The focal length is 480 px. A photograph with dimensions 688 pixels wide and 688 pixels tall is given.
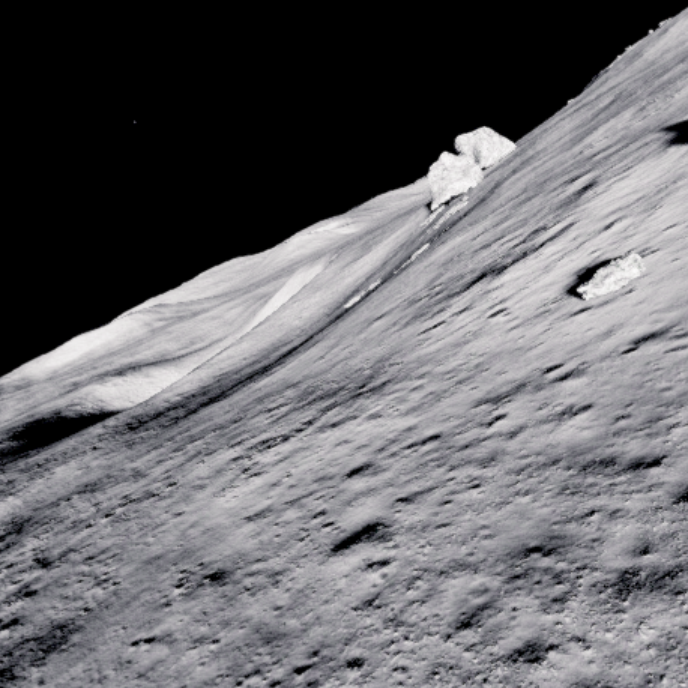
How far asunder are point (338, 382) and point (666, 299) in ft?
44.8

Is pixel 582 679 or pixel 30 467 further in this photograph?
pixel 30 467

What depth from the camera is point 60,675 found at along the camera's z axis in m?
12.3

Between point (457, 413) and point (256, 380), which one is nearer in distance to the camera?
point (457, 413)

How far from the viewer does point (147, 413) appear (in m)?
59.2

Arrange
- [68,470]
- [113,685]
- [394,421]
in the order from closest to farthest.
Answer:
1. [113,685]
2. [394,421]
3. [68,470]

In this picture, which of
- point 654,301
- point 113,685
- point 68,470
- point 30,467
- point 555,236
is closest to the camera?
point 113,685

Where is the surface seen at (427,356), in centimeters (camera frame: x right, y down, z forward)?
(329, 52, 1961)

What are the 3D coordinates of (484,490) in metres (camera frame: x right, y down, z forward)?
(3.01, 3.18, 10.66)

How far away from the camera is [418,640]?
808 cm

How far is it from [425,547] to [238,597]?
5117 millimetres

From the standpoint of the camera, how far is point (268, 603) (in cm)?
1097

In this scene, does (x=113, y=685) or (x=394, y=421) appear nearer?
(x=113, y=685)

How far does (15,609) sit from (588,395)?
71.1 ft

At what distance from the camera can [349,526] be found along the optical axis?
12.1 m

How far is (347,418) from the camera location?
61.3 ft

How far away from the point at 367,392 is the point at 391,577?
414 inches

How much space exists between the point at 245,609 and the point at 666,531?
8.72 meters

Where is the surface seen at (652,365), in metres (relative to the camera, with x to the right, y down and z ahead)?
(6.93, 0.50, 11.37)

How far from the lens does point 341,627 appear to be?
9.19 metres

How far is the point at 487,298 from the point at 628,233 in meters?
5.53

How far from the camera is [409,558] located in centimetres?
996

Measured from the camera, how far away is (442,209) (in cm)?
6268
